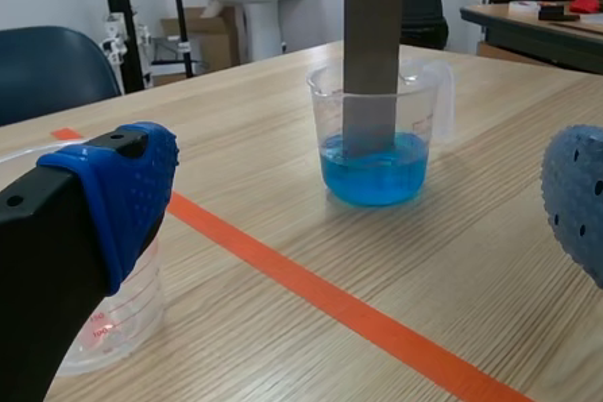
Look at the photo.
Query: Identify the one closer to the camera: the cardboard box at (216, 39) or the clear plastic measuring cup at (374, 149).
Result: the clear plastic measuring cup
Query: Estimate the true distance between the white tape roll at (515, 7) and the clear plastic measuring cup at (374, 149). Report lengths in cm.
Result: 88.7 centimeters
